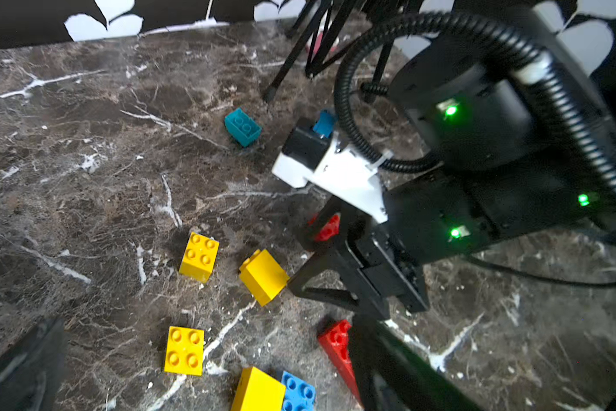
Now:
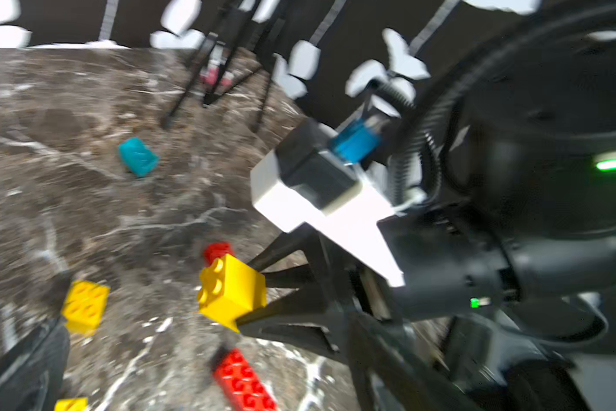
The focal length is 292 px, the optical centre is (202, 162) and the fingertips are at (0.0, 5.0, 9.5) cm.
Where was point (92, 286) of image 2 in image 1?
[206, 239]
